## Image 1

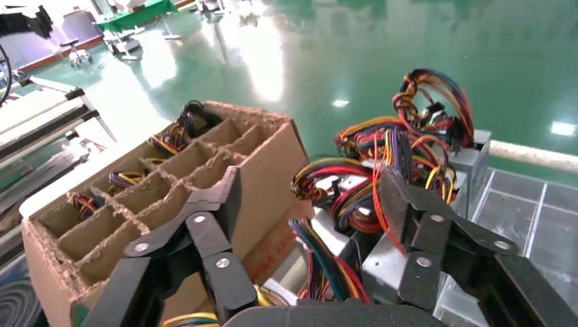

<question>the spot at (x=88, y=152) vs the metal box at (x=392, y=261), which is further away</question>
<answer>The spot at (x=88, y=152)</answer>
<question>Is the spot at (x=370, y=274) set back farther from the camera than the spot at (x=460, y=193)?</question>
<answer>No</answer>
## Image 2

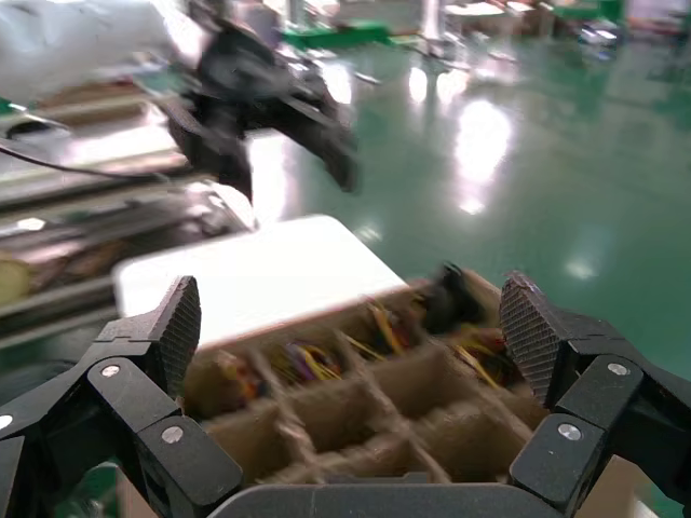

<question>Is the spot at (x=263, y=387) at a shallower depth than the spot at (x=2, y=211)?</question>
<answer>Yes</answer>
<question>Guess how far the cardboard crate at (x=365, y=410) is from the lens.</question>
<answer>49.2 centimetres</answer>
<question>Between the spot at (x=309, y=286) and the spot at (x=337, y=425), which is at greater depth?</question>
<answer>The spot at (x=309, y=286)</answer>
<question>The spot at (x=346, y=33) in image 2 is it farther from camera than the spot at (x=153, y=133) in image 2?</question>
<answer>Yes</answer>
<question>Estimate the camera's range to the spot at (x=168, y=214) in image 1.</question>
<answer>47.5 centimetres</answer>
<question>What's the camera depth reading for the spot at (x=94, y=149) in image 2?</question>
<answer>145.9 centimetres</answer>
